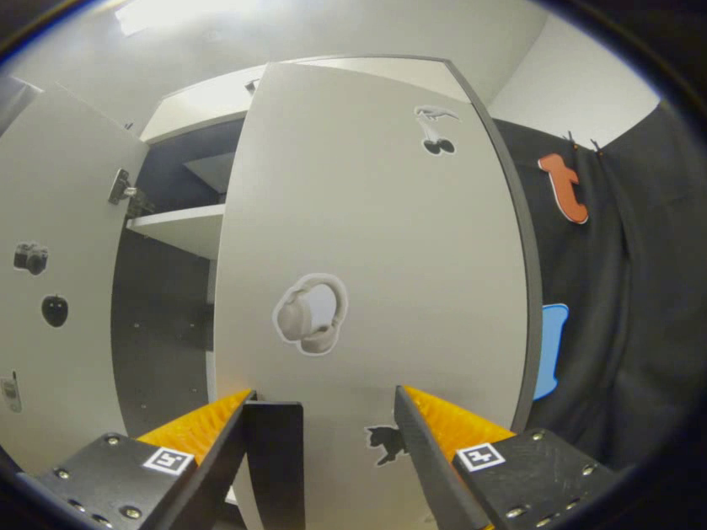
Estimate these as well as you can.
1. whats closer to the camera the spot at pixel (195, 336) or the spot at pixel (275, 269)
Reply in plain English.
The spot at pixel (275, 269) is closer.
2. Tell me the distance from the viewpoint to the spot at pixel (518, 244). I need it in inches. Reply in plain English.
8.7 in from the camera.
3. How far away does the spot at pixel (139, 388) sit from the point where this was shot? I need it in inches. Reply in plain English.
10.6 in.
